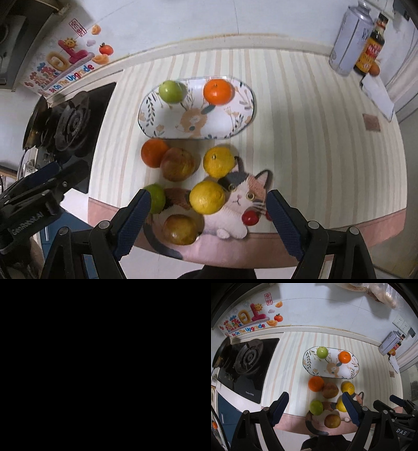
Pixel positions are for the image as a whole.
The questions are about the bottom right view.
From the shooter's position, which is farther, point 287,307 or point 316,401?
point 287,307

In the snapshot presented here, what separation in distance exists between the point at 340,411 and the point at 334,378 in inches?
5.56

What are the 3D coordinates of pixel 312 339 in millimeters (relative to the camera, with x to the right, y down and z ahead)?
(-16, -186, 442)

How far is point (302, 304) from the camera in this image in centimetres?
29.5

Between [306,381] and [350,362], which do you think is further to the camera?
[350,362]

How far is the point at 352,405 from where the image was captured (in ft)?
0.261

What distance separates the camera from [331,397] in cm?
28.6

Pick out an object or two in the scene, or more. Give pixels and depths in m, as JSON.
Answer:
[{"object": "green apple", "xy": [322, 352], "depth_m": 0.339}, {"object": "gas stove", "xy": [248, 360], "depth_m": 0.356}, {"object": "orange", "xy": [344, 357], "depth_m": 0.343}, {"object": "brownish apple", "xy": [332, 420], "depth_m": 0.238}, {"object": "reddish apple", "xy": [330, 390], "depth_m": 0.276}, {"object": "oval patterned plate", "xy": [347, 372], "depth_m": 0.362}]

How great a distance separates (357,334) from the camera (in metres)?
0.431

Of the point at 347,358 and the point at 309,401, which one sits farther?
the point at 347,358

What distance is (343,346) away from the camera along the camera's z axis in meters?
0.435

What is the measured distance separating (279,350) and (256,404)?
0.318 metres

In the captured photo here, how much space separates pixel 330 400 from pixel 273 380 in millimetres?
282

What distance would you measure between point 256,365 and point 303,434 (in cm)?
42.8

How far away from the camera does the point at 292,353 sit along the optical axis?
400 millimetres

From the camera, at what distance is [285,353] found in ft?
1.313

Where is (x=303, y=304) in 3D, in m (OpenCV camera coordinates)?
(-0.058, -0.334, 0.293)

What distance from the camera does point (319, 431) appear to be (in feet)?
0.872
